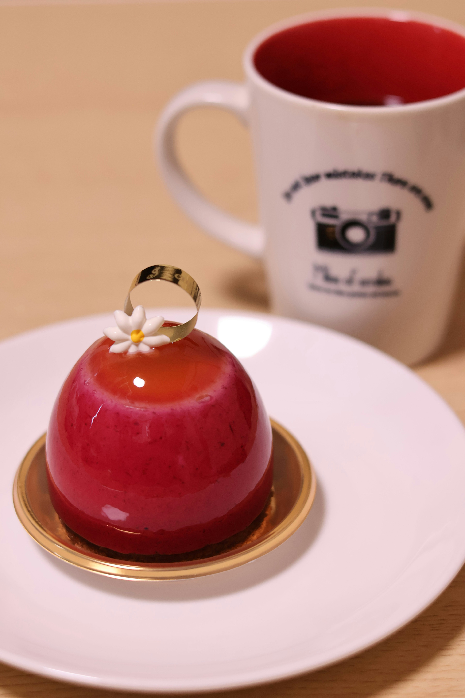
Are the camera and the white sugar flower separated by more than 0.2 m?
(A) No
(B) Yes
B
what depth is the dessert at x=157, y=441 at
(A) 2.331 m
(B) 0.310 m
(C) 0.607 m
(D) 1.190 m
B
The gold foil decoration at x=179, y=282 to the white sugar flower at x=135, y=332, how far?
0.019 m
